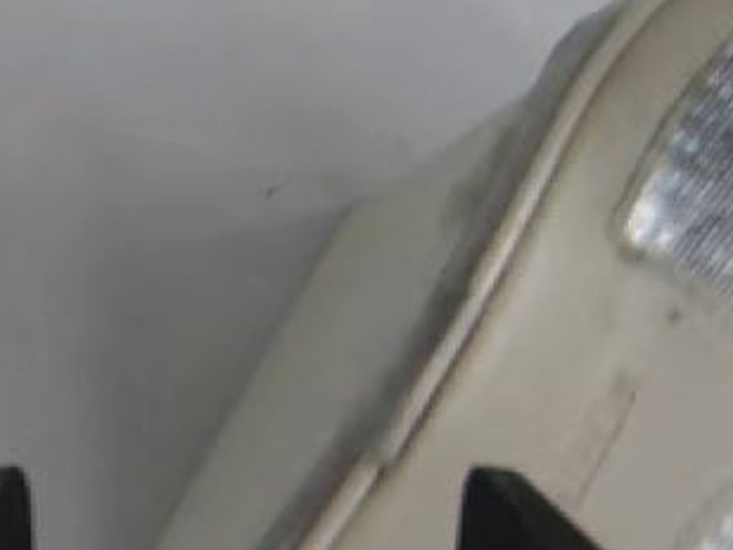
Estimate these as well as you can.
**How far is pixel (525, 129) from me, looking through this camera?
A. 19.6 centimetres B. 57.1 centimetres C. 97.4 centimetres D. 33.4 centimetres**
A.

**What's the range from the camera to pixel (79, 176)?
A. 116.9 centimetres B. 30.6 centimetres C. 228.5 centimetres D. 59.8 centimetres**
B.

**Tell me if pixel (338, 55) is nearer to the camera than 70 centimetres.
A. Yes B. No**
A.

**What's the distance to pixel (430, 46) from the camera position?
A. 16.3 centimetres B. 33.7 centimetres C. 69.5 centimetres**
B.

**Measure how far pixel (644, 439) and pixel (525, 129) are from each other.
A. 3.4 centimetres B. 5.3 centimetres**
B.

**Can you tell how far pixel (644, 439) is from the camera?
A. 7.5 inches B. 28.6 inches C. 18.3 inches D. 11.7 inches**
A.

